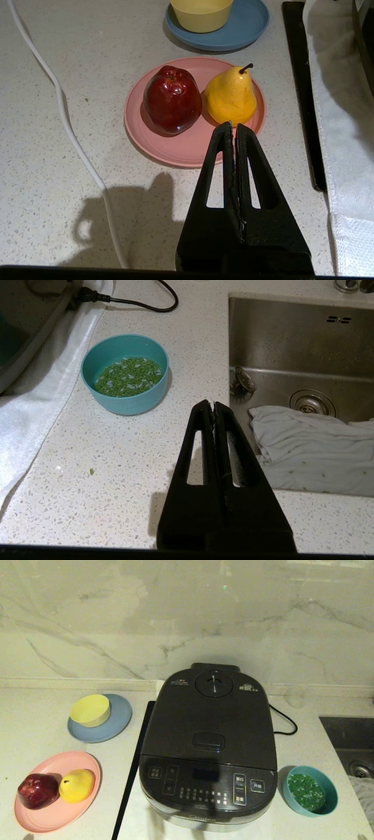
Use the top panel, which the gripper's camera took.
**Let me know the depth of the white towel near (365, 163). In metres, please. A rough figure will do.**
~0.31m

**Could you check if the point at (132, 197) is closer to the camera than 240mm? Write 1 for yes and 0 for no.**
0

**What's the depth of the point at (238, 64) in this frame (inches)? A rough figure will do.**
~17in

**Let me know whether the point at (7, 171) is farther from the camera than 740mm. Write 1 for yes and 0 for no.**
0

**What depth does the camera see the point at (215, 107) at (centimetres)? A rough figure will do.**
~33cm

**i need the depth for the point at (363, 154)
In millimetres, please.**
~318mm

